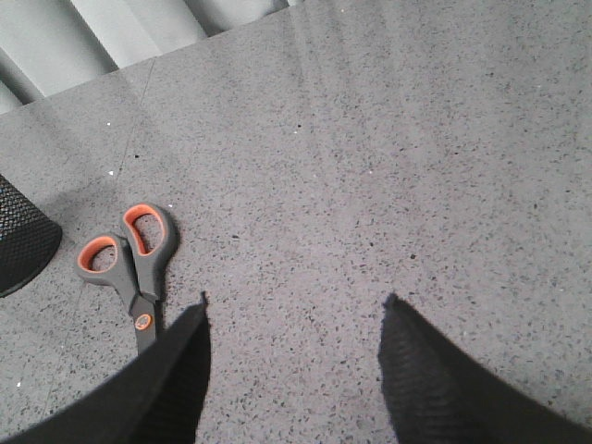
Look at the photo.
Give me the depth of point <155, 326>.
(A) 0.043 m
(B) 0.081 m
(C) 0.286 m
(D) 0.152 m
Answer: C
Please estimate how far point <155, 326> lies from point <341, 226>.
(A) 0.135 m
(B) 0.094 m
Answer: A
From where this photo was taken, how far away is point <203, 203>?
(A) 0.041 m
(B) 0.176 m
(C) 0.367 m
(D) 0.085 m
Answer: C
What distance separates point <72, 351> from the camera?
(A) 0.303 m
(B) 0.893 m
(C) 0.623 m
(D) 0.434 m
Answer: A
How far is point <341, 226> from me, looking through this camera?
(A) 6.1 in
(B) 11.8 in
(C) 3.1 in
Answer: B
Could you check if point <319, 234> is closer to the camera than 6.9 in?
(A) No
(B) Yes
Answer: A
